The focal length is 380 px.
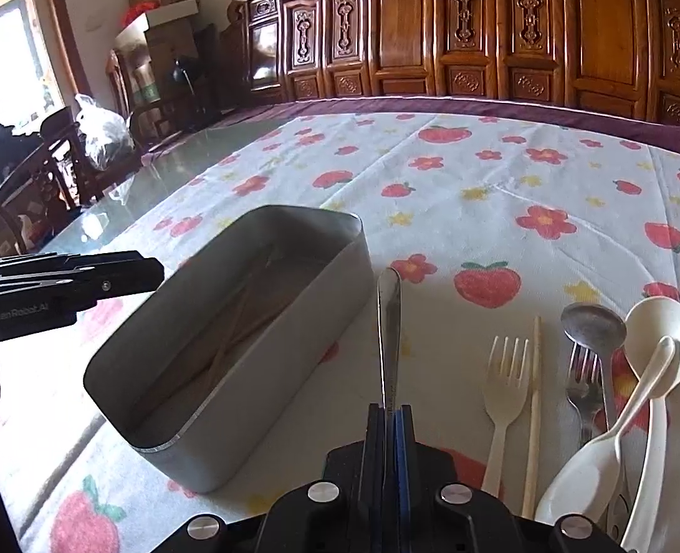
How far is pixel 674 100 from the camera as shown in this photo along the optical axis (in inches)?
28.21

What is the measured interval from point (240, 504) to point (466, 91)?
52.07 inches

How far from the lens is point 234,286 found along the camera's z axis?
328mm

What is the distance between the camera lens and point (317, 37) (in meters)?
1.399

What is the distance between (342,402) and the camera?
219 millimetres

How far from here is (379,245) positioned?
337 millimetres

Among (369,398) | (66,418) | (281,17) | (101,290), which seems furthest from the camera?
(281,17)

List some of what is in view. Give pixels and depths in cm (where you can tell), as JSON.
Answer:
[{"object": "table", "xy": [578, 195], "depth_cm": 34.1}, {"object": "steel spoon", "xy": [389, 313]}]

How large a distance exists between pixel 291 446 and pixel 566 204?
332 millimetres

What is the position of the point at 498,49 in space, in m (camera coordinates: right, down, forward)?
(0.478, -0.759, 1.015)

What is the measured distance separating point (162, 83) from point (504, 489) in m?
2.094

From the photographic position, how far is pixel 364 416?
20.8 centimetres

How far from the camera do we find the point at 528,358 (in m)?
0.209

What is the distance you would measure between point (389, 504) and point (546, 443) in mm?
132

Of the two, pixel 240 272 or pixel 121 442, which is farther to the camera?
pixel 240 272

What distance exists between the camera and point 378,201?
0.403m

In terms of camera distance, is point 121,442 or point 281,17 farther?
point 281,17

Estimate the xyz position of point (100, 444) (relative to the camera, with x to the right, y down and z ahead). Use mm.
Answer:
(-190, 119, 232)
